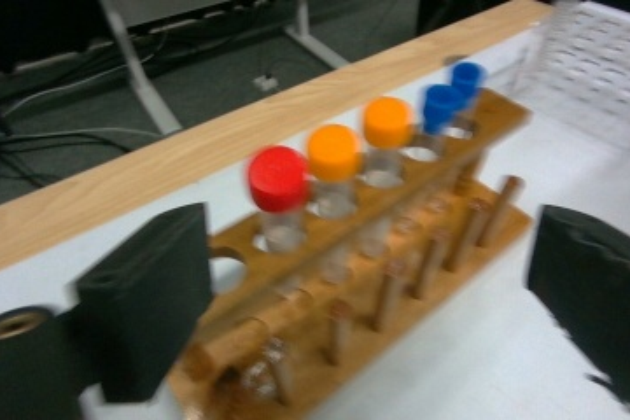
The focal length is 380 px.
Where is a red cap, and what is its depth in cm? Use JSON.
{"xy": [275, 170], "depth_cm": 12.5}
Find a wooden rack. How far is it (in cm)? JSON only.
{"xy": [335, 322], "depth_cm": 16.0}
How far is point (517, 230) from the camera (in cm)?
25.4
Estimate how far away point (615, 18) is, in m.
0.343
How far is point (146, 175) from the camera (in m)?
0.341
